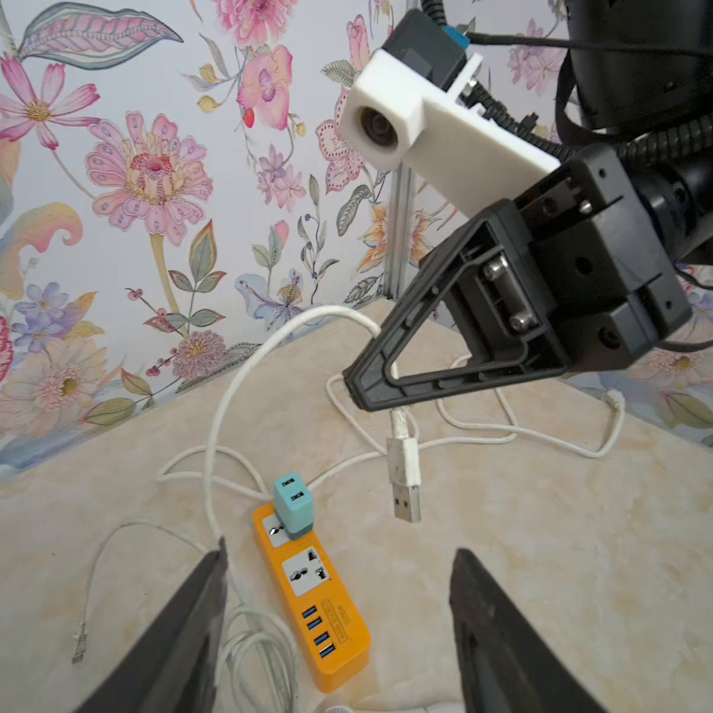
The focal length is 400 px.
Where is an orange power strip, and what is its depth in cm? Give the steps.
Location: (328, 625)
Edge pixels: (284, 604), (340, 579)
Size in pixels = √((340 - 284)² + (604 - 579)²) = 61 px
Actual size ≈ 5.2 cm
Distance = focal length · actual size / size in pixels = 400 · 5.2 / 61 = 34.1 cm
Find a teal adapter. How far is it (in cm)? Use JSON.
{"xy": [293, 498], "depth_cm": 37.9}
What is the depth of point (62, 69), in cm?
40.2
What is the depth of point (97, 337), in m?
0.522
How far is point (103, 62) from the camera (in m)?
0.423
